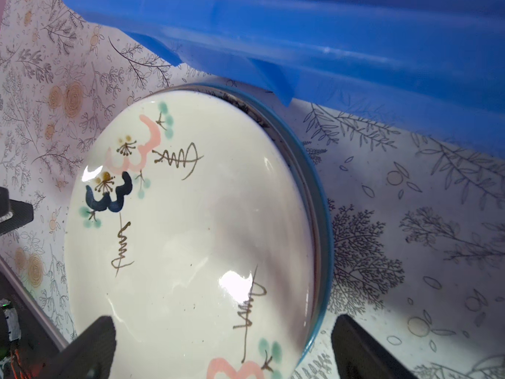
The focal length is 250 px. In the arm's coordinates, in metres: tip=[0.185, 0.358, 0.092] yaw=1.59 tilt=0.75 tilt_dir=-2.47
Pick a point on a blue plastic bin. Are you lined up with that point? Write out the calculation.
Blue plastic bin: pixel (453, 54)
Where the gripper would land if lowered vertically: (265, 296)
Gap right in the image ≈ 0.067 m
Gap up in the image ≈ 0.071 m
Image right, in the arm's axes = (cos(yaw), sin(yaw)) = (cos(1.59), sin(1.59)) = (-0.019, 1.000)
Image up, in the arm's axes = (-sin(yaw), cos(yaw)) = (-1.000, -0.019)
Move = gap right × image right + gap up × image up = 0.067 × (-0.019, 1.000) + 0.071 × (-1.000, -0.019) = (-0.072, 0.066) m
New position = tip + move = (0.185, 0.358) + (-0.072, 0.066) = (0.113, 0.424) m
Distance to move = √((-0.072)² + 0.066²) = 0.098 m
Lined up (within 0.02 m)? 0.098 ≥ 0.02, so no
